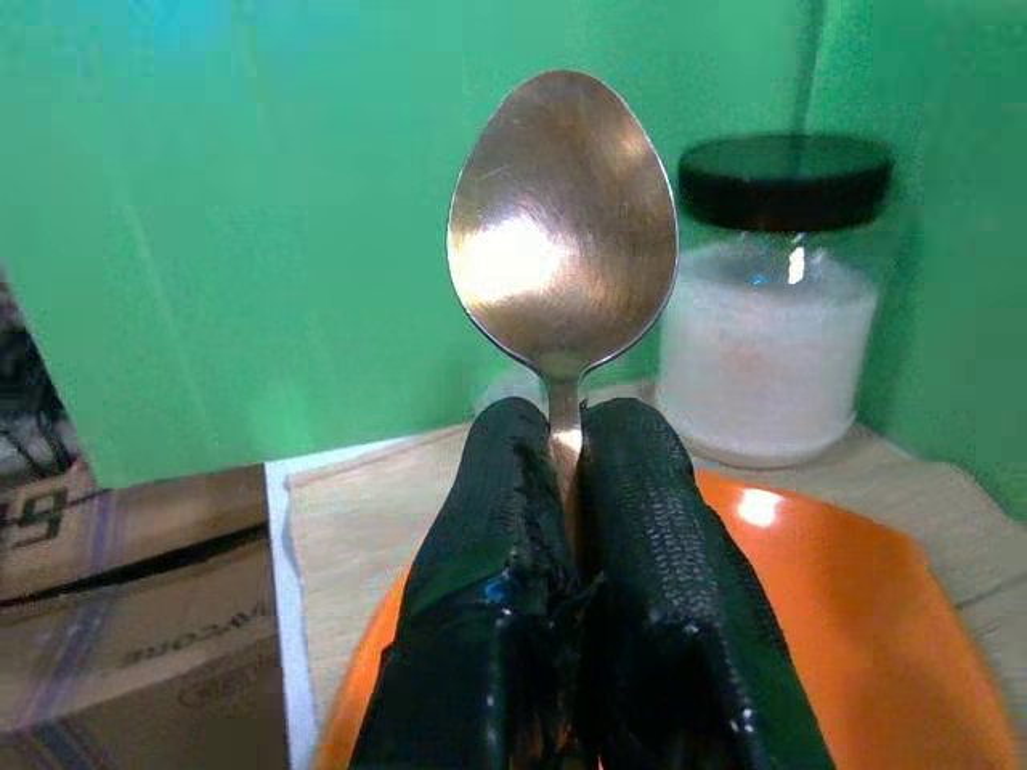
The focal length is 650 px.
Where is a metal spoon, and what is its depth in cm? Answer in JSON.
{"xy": [560, 223], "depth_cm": 11.6}
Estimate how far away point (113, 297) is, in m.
0.341
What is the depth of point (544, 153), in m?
0.117
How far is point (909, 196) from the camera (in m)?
0.297
